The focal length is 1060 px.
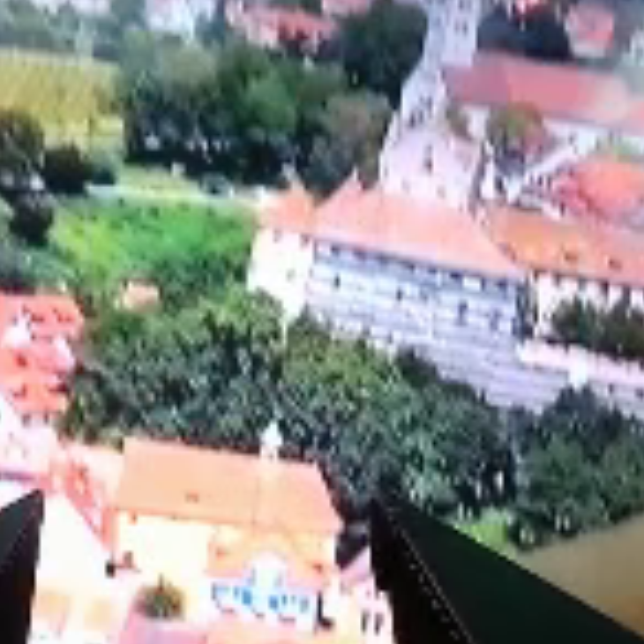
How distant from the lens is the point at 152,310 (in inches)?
20.12

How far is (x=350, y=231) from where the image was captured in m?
0.531

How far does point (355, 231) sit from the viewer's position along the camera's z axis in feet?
1.744

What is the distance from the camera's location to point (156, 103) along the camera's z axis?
0.532 metres

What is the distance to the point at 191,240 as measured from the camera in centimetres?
52.1
